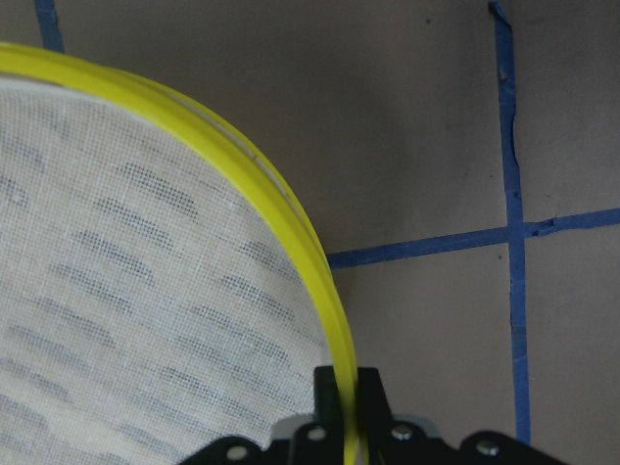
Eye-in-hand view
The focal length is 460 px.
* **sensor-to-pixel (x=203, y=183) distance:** 15.3 cm
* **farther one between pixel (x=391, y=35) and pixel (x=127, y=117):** Pixel (x=391, y=35)
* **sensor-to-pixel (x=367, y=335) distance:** 28.2 cm
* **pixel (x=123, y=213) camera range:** 15.9 cm
